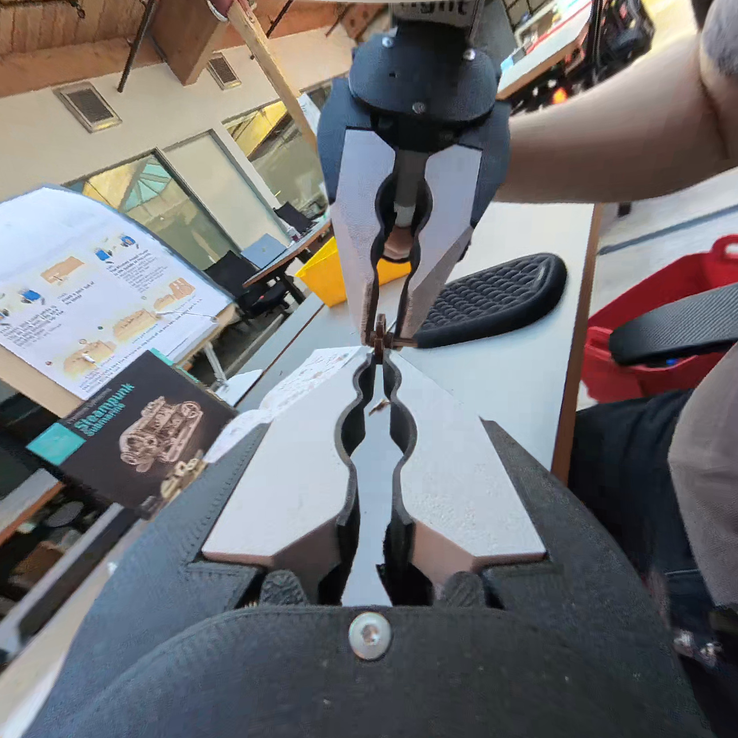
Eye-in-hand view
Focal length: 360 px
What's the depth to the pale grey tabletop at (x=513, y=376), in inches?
12.0 inches.

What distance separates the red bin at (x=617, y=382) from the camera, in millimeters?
903 millimeters.

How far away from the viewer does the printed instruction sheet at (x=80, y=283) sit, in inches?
24.1 inches.

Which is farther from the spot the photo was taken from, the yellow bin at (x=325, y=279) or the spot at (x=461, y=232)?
The yellow bin at (x=325, y=279).

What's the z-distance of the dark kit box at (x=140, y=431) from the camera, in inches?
20.6 inches.

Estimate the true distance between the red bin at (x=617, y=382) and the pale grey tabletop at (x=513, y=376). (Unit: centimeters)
79.5 centimeters.

